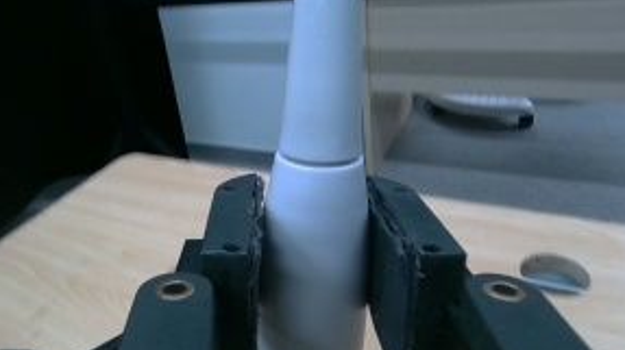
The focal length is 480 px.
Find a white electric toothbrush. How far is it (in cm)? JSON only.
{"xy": [312, 277], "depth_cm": 9.0}
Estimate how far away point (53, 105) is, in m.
1.55
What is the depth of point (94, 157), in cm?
174.7
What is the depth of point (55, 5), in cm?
149.3
